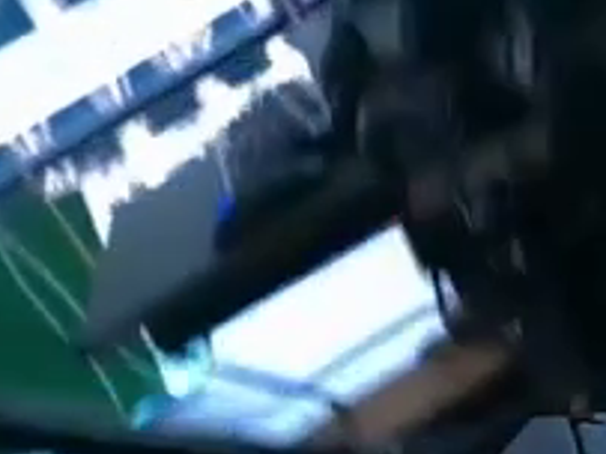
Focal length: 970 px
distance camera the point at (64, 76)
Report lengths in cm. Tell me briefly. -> In camera coordinates, the point at (64, 76) has a depth of 308 cm.
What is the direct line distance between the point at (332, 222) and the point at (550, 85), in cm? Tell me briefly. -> Straight-line distance, the point at (332, 222) to the point at (550, 85): 60 cm.
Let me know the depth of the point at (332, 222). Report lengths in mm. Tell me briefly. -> The point at (332, 222) is at a depth of 867 mm.
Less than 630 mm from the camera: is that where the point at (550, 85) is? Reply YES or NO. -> YES.
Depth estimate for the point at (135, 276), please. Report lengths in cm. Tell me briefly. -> From the lens, the point at (135, 276) is about 96 cm away.
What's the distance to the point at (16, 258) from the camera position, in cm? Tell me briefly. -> In camera coordinates, the point at (16, 258) has a depth of 287 cm.
